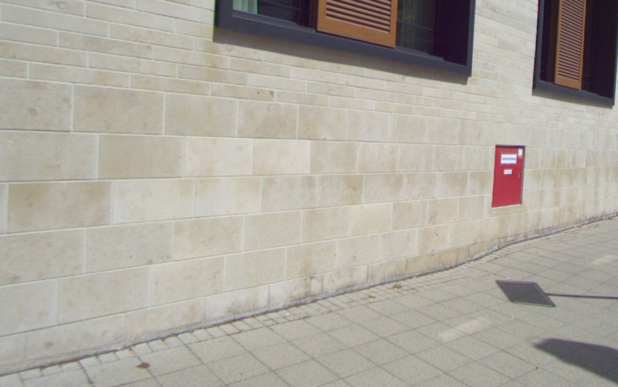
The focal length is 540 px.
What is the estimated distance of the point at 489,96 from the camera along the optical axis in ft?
19.4

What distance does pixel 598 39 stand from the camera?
337 inches

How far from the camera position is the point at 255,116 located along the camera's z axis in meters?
4.05

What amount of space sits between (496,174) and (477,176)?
1.22 feet

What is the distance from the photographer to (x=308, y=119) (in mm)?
4347

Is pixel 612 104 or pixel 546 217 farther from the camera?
pixel 612 104

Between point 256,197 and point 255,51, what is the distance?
3.38 ft

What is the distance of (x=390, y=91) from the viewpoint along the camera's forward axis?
488 centimetres

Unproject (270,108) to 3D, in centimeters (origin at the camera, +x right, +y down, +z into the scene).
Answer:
(-28, -61, 409)

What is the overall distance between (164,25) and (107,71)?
0.46 m

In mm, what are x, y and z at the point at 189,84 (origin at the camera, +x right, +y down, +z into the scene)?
(-785, -697, 3696)

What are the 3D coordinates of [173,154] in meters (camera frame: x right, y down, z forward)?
(-0.87, -0.25, 3.70)

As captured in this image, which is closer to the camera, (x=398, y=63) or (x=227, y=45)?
(x=227, y=45)

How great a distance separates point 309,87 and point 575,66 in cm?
536

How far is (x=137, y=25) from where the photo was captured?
11.4 ft

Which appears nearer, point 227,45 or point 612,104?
point 227,45

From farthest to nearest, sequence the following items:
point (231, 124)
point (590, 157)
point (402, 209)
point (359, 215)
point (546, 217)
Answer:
point (590, 157) → point (546, 217) → point (402, 209) → point (359, 215) → point (231, 124)

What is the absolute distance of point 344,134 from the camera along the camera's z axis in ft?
15.2

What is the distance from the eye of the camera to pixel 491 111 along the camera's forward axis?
5968mm

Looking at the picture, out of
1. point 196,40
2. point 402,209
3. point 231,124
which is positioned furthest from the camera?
point 402,209

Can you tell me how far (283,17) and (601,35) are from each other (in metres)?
6.78

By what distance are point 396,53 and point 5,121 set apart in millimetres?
3082

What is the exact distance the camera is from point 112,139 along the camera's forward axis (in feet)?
11.3
